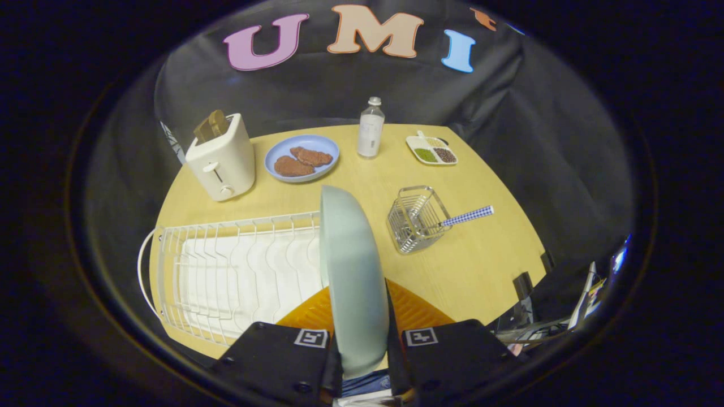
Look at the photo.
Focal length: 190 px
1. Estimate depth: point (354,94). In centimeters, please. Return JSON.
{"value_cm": 60.9}
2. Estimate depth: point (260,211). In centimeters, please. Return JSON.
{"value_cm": 36.8}
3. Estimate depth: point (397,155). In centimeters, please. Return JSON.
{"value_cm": 54.6}
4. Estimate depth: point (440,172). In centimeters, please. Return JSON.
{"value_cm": 52.1}
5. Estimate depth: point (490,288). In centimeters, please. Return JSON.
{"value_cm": 31.3}
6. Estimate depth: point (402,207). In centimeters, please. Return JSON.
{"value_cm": 30.0}
